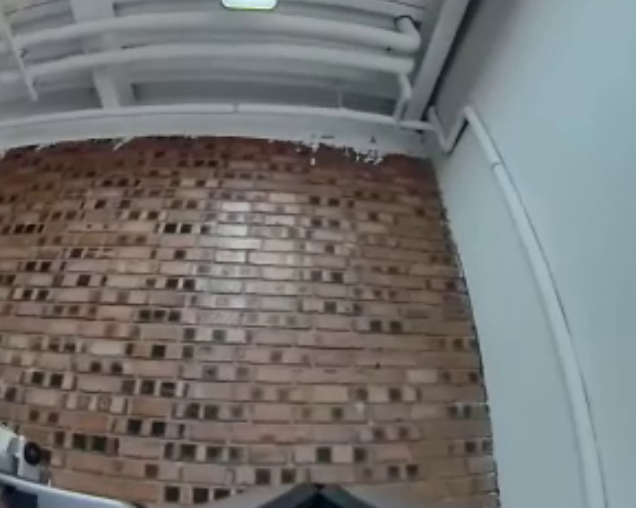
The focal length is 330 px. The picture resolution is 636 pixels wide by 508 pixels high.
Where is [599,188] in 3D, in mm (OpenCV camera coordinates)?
(652, -184, 654)

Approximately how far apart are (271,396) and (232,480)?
0.874ft

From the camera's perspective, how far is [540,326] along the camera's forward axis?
806mm

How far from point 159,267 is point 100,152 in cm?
81.0

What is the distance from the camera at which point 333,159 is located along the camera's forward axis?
1.558 m

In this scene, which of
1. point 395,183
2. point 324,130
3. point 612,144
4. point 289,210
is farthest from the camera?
point 324,130

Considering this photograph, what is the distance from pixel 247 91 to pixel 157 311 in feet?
4.624

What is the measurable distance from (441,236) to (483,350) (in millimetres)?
515

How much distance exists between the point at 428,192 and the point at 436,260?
0.388 meters

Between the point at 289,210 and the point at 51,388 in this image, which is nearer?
the point at 51,388

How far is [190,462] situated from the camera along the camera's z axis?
2.530ft

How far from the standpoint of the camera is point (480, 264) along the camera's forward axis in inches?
45.41

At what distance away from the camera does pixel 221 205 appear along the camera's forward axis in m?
1.319

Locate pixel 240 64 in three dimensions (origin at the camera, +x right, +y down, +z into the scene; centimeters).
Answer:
(-41.6, -105.2, 176.4)

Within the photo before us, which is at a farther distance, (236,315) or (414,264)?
(414,264)

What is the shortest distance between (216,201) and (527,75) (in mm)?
1186

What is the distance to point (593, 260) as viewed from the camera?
0.659 metres

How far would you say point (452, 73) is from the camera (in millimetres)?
1461

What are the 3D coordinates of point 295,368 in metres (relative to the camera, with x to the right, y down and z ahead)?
(-0.068, 0.347, 0.970)

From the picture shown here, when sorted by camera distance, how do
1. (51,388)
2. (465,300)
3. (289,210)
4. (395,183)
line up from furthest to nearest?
(395,183) > (289,210) > (465,300) > (51,388)

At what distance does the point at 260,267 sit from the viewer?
117.1cm

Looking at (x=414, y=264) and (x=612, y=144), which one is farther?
(x=414, y=264)

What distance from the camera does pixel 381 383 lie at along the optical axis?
3.189 ft
